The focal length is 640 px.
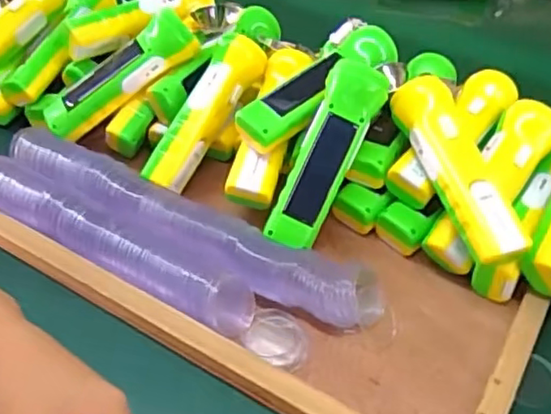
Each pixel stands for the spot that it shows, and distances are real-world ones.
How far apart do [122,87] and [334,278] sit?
27.7cm

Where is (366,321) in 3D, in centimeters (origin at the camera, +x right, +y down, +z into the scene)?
(7.1, 9.0, 50.4)

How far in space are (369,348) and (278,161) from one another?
0.175m

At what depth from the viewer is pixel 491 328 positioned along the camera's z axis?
0.496m

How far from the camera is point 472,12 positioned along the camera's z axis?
3.097 feet

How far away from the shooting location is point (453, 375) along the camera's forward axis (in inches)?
18.31

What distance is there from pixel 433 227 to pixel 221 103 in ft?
0.722

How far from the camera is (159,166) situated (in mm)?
558

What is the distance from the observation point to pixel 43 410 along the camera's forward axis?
34.6 cm

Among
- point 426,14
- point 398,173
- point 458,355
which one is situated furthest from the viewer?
point 426,14

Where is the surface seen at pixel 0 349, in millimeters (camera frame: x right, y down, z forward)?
(-157, 81, 369)

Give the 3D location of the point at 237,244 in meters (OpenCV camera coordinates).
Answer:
(-0.031, 0.030, 0.516)

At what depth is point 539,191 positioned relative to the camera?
551 millimetres

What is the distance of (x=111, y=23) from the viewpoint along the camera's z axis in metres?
0.614

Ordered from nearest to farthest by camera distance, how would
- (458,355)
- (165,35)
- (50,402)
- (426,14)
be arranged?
(50,402) → (458,355) → (165,35) → (426,14)

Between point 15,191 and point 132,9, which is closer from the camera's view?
point 15,191

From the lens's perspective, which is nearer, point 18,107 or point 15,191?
point 15,191

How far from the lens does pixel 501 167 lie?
530mm

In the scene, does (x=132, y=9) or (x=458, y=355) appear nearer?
(x=458, y=355)

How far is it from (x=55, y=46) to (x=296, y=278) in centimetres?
35.1

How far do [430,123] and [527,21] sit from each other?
0.550 metres

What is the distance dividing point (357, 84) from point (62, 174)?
0.273m

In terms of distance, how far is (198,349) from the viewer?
18.45 inches
